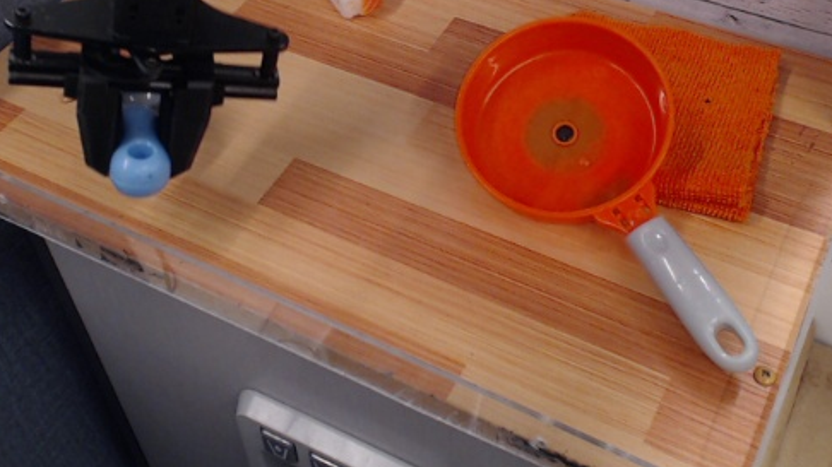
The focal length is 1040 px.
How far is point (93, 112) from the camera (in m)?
0.393
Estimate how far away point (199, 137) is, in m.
0.414
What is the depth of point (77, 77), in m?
0.383
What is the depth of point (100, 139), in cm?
40.3
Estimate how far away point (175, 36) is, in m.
0.384
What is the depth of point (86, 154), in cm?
40.9
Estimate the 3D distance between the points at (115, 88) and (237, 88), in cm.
4.8
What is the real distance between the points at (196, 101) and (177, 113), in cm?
1.4
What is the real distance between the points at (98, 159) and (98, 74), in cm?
4.2
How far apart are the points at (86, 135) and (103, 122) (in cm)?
1.0
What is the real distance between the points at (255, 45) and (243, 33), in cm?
0.8
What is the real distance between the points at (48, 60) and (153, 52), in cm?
4.1
